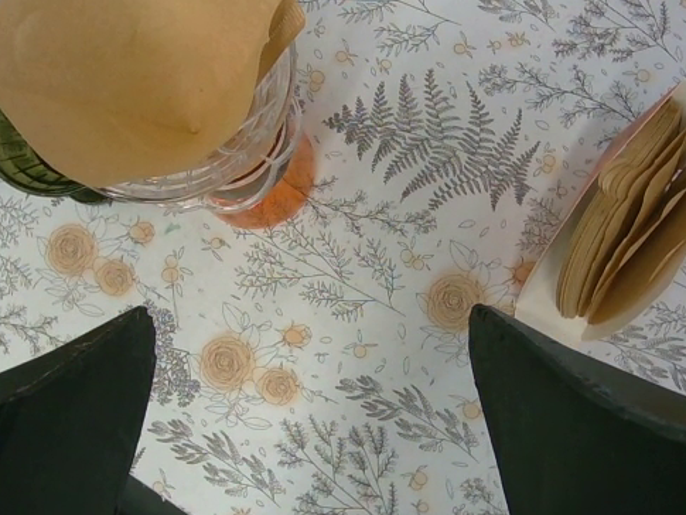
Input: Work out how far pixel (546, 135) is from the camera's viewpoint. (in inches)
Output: Approximately 16.2 inches
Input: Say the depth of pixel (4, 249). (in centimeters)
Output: Approximately 41.2 centimeters
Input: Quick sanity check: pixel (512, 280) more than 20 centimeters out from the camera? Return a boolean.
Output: True
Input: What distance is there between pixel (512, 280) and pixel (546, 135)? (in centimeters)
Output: Approximately 11.0 centimeters
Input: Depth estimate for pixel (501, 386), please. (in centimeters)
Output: Approximately 12.6 centimeters
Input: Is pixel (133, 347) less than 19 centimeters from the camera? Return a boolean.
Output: True
